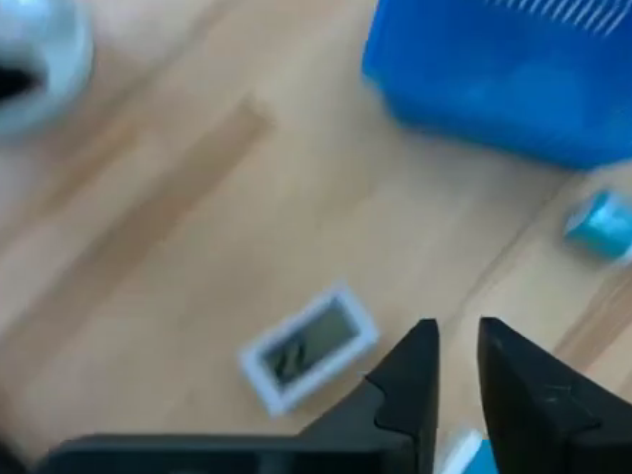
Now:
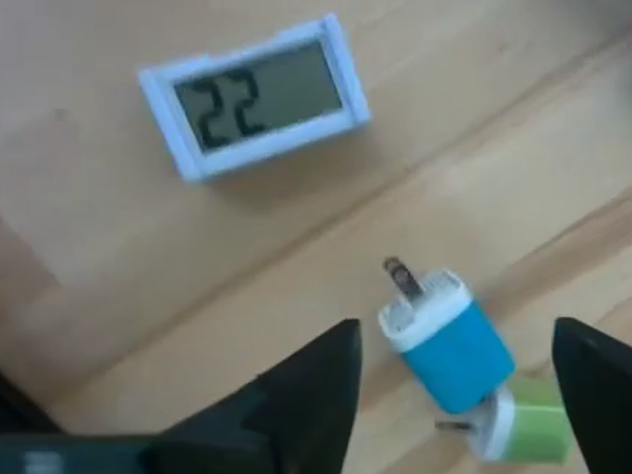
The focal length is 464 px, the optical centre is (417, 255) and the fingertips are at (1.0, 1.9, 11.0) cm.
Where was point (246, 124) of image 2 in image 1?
[303, 364]
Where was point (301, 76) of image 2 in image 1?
[329, 327]
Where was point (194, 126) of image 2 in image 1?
[273, 373]
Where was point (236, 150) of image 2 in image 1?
[300, 382]
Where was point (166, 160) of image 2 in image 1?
[258, 400]
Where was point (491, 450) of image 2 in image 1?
out of view
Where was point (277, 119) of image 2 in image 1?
[320, 355]
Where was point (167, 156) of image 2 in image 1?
[259, 401]
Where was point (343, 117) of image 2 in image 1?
[359, 340]
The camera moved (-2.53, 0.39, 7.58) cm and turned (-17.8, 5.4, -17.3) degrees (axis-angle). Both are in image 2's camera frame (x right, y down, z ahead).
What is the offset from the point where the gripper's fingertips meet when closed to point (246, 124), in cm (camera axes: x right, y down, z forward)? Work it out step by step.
In image 1: (303, 364)
Lens distortion: small
With the camera's turn undone = (303, 364) rotated by (17.8, -5.4, 17.3) degrees = (251, 175)
Disparity in y = 175 − 124 = 51 px
Pixels from centre = 175 − 255 = -80 px
Depth = (focal length × move down − pixels from centre × move ahead) / disparity = (464 × 0.39 − (-80) × 7.58) / 51 = (180.96 − (-606.4)) / 51 = 787.36 / 51 = 15.4 cm
Right of the camera = (x − centre x) × depth / focal length = (246 − 417) × 15.4 / 464 = -5.7 cm
Down from the camera = (y − centre y) × depth / focal length = (124 − 255) × 15.4 / 464 = -4.3 cm
Offset = (right, down, depth) − fingertips = (-5.7, -4.3, 15.4) − (1.0, 1.9, 11.0) = (-6.7, -6.2, 4.4) cm
If I closed now, would that point be between the fingertips? no
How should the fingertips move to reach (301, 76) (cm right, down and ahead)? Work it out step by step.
In image 1: (329, 327)
Lens distortion: small
With the camera's turn undone = (329, 327) rotated by (17.8, -5.4, 17.3) degrees = (286, 146)
Disparity in y = 146 − 76 = 70 px
Pixels from centre = 146 − 255 = -109 px
Depth = (focal length × move down − pixels from centre × move ahead) / disparity = (464 × 0.39 − (-109) × 7.58) / 70 = (180.96 − (-826.22)) / 70 = 1007.18 / 70 = 14.4 cm
Right of the camera = (x − centre x) × depth / focal length = (301 − 417) × 14.4 / 464 = -3.6 cm
Down from the camera = (y − centre y) × depth / focal length = (76 − 255) × 14.4 / 464 = -5.6 cm
Offset = (right, down, depth) − fingertips = (-3.6, -5.6, 14.4) − (1.0, 1.9, 11.0) = (-4.6, -7.5, 3.4) cm
If I closed now, would that point be between the fingertips? no
